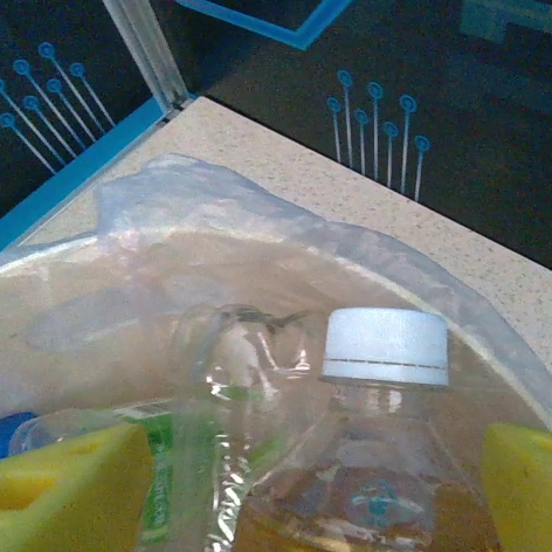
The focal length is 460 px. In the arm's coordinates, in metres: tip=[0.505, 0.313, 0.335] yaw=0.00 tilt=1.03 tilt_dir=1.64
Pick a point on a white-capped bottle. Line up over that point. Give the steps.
White-capped bottle: pixel (381, 459)
Spot straight below the gripper: (327, 469)
Error right in the image: about 0.014 m
Error up in the image: about 0.001 m
Image right, in the arm's axes = (cos(yaw), sin(yaw)) = (cos(0.00), sin(0.00)) = (1.000, 0.000)
Image up, in the arm's axes = (-sin(yaw), cos(yaw)) = (0.000, 1.000)
Move = error right * image right + error up * image up = 0.014 * (1.000, 0.000) + 0.001 * (0.000, 1.000) = (0.014, 0.001) m
New position = tip + move = (0.505, 0.313) + (0.014, 0.001) = (0.519, 0.314) m
Length of the move = sqrt(0.014^2 + 0.001^2) = 0.014 m
Lined up before moving (within 0.02 m)? 0.014 < 0.02, so yes
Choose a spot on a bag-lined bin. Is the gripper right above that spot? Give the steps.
Bag-lined bin: pixel (165, 225)
Spot straight below the gripper: (327, 469)
Error right in the image: about -0.050 m
Error up in the image: about 0.076 m
Image right, in the arm's axes = (cos(yaw), sin(yaw)) = (cos(0.00), sin(0.00)) = (1.000, 0.000)
Image up, in the arm's axes = (-sin(yaw), cos(yaw)) = (0.000, 1.000)
Move = error right * image right + error up * image up = -0.050 * (1.000, 0.000) + 0.076 * (0.000, 1.000) = (-0.050, 0.076) m
New position = tip + move = (0.505, 0.313) + (-0.050, 0.076) = (0.455, 0.389) m
Length of the move = sqrt((-0.050)^2 + 0.076^2) = 0.091 m
Lined up (within 0.02 m)? 0.091 >= 0.02, so no
